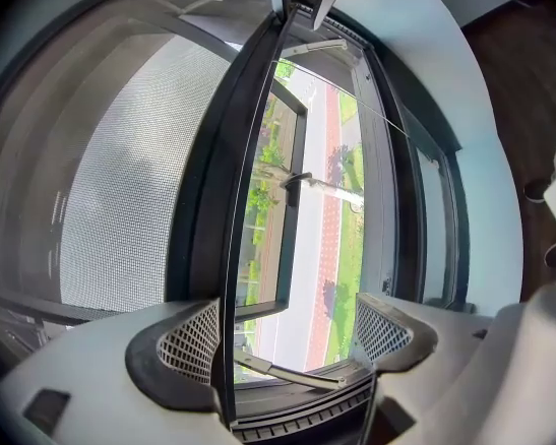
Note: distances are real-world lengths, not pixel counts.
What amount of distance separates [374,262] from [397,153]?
0.194 metres

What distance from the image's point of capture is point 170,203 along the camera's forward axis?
107 millimetres

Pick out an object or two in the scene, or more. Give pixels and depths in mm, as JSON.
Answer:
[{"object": "outward-opened sash", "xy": [289, 197], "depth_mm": 515}, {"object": "bar", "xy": [239, 165], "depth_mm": 116}]

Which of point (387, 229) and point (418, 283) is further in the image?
point (387, 229)

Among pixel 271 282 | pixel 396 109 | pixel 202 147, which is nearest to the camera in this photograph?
pixel 202 147

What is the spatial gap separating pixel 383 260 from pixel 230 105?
0.295 meters

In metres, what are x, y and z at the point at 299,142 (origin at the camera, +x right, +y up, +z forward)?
(0.078, 0.308, 0.547)

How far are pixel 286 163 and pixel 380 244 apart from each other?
420 millimetres

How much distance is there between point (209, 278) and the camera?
104 mm

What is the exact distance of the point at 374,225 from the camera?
0.255 metres

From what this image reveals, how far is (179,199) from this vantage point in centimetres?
10.5

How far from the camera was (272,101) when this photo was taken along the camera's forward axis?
1.688 ft

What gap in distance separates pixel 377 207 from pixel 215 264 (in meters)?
0.278

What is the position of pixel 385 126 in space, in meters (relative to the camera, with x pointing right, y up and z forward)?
(0.197, 0.181, 0.218)

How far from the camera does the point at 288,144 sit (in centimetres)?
54.6

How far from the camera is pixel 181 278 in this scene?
98mm

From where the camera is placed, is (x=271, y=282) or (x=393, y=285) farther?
(x=271, y=282)

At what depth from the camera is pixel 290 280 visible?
46.3 cm
